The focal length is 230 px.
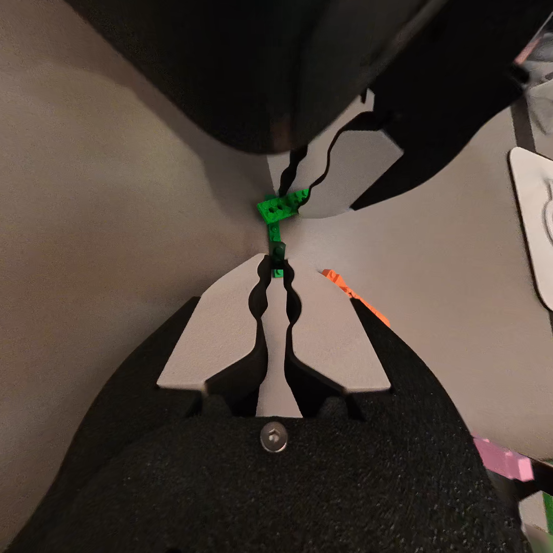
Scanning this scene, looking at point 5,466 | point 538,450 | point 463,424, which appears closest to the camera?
point 463,424

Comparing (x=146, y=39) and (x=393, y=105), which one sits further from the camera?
(x=393, y=105)

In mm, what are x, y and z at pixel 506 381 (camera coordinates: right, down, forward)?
(228, 104, 230)

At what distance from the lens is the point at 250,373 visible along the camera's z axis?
0.069 metres

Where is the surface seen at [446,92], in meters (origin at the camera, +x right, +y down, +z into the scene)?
(0.051, -0.055, 0.070)

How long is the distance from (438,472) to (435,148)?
96 mm

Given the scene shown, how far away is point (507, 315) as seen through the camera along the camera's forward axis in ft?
0.821

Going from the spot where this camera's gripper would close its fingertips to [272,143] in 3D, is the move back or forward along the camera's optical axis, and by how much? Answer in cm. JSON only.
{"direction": "back", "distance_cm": 10.5}

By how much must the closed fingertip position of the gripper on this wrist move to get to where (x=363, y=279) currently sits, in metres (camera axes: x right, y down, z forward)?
(0.073, 0.012, 0.053)

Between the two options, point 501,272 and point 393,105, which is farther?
point 501,272

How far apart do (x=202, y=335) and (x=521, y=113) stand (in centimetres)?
55.0

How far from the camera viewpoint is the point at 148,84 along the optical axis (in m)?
0.165

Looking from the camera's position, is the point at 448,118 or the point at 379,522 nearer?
the point at 379,522

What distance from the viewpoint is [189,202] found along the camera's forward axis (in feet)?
0.524

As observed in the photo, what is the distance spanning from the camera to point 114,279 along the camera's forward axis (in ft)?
0.448

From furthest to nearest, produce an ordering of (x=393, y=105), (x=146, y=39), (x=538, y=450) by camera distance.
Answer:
(x=538, y=450), (x=393, y=105), (x=146, y=39)

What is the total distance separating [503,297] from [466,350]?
8.9cm

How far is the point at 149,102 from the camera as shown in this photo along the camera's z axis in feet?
0.536

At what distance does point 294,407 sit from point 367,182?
0.145m

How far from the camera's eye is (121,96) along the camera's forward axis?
15.8 cm

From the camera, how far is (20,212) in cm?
12.7

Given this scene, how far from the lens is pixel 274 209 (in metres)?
0.172

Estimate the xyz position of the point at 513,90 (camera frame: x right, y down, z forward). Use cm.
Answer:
(6.4, -5.0, 6.3)

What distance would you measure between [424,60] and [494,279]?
0.915ft

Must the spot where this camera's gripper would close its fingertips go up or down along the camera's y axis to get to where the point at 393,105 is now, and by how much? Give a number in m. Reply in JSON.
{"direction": "up", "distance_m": 0.049}

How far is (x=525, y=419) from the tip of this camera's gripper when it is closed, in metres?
0.300

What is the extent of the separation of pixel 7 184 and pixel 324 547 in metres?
0.203
